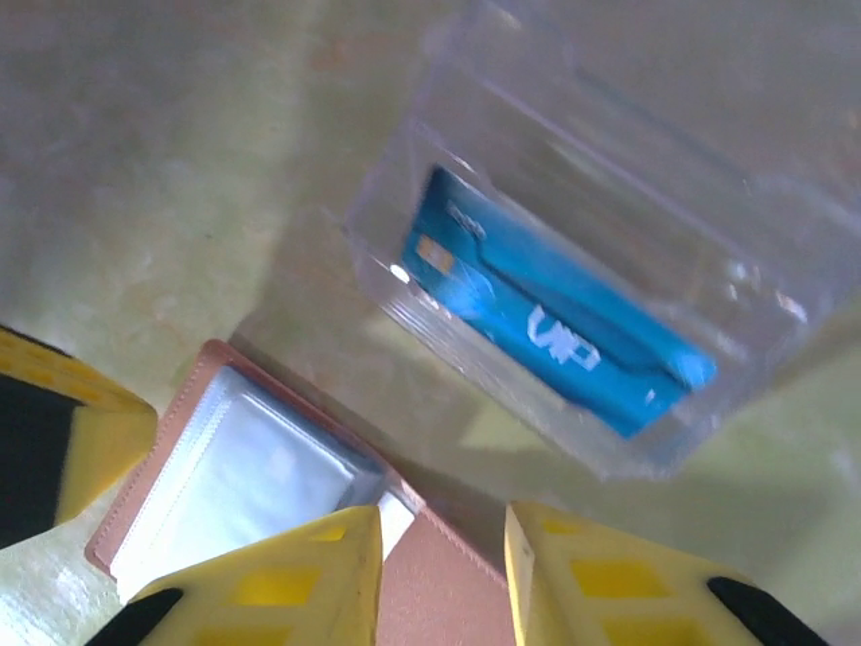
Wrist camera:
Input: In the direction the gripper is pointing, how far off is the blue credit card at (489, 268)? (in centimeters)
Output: 6.8 centimeters.
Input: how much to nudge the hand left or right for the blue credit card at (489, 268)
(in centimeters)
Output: Right by 1.3 centimeters.
